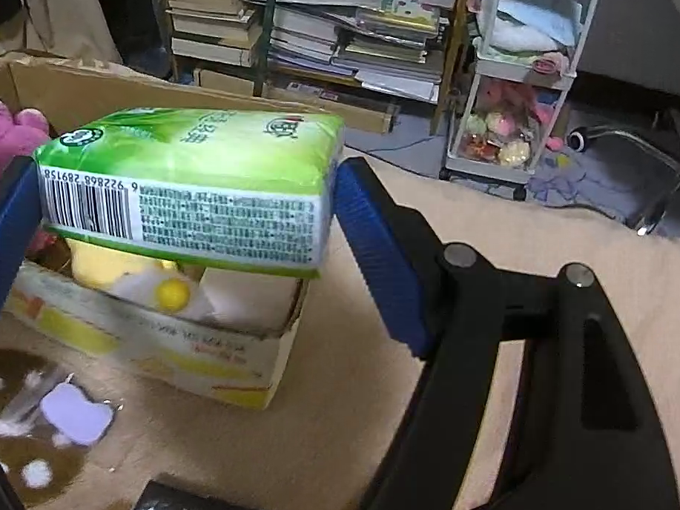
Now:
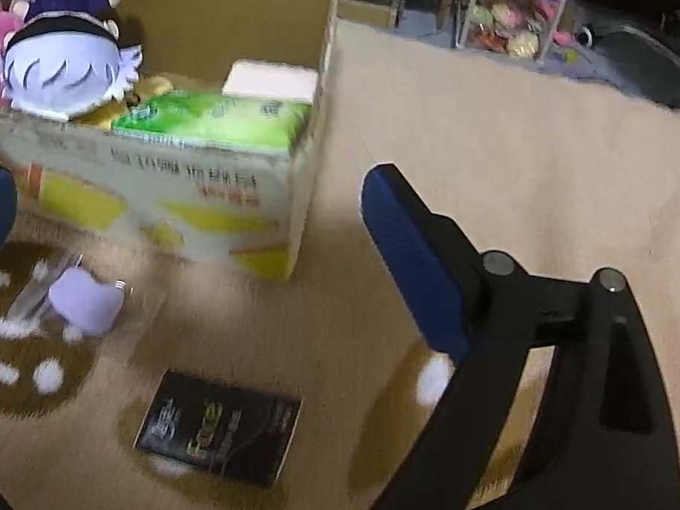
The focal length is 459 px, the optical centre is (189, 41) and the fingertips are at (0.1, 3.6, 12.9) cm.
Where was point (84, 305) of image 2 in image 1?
[74, 419]
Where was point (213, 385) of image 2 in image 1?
[193, 495]
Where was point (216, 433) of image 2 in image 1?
out of view
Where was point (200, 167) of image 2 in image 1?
[195, 334]
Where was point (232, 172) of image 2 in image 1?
[224, 341]
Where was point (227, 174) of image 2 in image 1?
[219, 342]
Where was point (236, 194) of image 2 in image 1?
[225, 354]
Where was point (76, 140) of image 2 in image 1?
[80, 294]
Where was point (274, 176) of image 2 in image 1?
[262, 347]
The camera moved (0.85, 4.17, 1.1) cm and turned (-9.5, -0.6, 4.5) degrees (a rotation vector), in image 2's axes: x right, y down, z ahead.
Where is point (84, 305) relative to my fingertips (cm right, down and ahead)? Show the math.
Match in image 1: (74, 419)
Lens distortion: too large to triangulate
Estimated depth ≈ 19.9 cm
Right of the camera ≈ -5.3 cm
Down from the camera ≈ 13.3 cm
From the fingertips = (right, down, depth) - fingertips = (-5.3, 13.3, 19.9) - (0.1, 3.6, 12.9) = (-5.4, 9.7, 7.0) cm
If I closed now, would that point be between the fingertips? no
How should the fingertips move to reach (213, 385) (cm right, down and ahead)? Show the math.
Match in image 1: (193, 495)
Lens distortion: too large to triangulate
Estimated depth ≈ 15.9 cm
Right of the camera ≈ 1.1 cm
Down from the camera ≈ 15.0 cm
From the fingertips = (right, down, depth) - fingertips = (1.1, 15.0, 15.9) - (0.1, 3.6, 12.9) = (1.0, 11.4, 3.0) cm
If I closed now, would that point be between the fingertips? no
